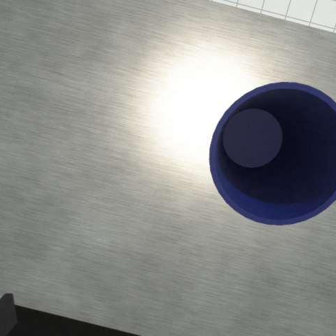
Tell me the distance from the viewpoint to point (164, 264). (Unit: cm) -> about 27.6 cm
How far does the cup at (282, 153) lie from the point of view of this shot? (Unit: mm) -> about 239 mm
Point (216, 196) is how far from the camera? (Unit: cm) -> about 26.1 cm
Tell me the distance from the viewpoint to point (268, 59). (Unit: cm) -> about 23.9 cm
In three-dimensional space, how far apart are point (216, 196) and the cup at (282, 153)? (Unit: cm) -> about 5.9 cm
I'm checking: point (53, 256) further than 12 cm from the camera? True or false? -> true
